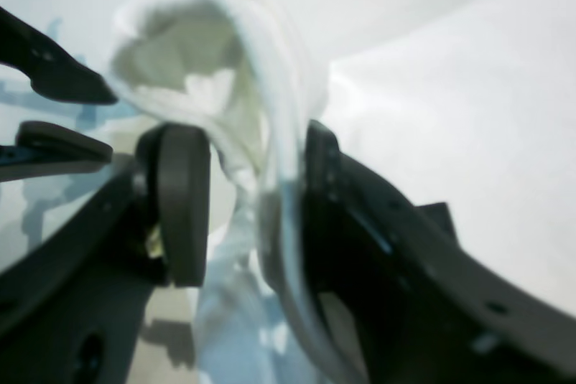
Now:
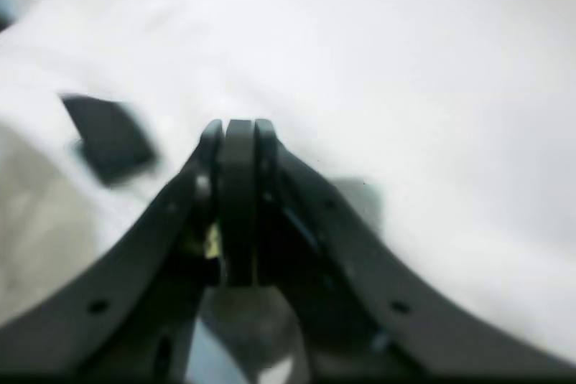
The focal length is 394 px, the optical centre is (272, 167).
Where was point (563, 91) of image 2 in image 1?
out of view
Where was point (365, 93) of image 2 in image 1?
[478, 199]
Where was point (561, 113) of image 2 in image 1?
out of view
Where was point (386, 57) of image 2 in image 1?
[501, 161]
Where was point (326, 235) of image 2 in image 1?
on the gripper
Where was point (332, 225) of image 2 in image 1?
on the gripper
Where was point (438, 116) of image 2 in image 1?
[564, 231]
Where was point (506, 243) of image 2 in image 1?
out of view
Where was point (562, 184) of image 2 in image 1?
out of view
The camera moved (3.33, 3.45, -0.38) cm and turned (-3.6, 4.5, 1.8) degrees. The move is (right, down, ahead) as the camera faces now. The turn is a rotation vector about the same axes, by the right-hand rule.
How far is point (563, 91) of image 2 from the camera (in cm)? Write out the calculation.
Same point in image 1: out of view, so can't triangulate
Estimated depth ≈ 16.0 cm
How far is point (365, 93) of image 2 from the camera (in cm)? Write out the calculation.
Same point in image 1: (478, 199)
Lens distortion: small
With the camera's turn undone = (478, 199) rotated by (3.6, -4.5, -1.8) degrees = (440, 168)
Shift in x = 440 - 365 = 75 px
Pixels from centre = 440 - 272 = 168 px
Depth = (focal length · move right - pixels from centre · move ahead) / shift = (394 · 3.33 - 168 · (-0.38)) / 75 = (1312.02 - (-63.84)) / 75 = 1375.86 / 75 = 18.3 cm
